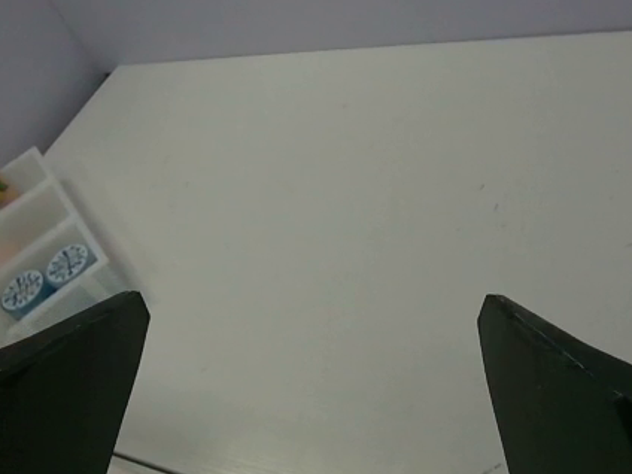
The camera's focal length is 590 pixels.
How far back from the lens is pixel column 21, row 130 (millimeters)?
Roughly 1096 mm from the viewpoint.
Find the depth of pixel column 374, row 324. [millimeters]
It's about 623 mm away.
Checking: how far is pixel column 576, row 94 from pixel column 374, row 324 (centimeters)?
Roughly 40.0 cm in a straight line.
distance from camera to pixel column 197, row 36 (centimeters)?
Approximately 107.2 cm.
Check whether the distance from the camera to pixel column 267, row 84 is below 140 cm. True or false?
True.
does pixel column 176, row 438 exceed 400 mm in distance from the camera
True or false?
True.
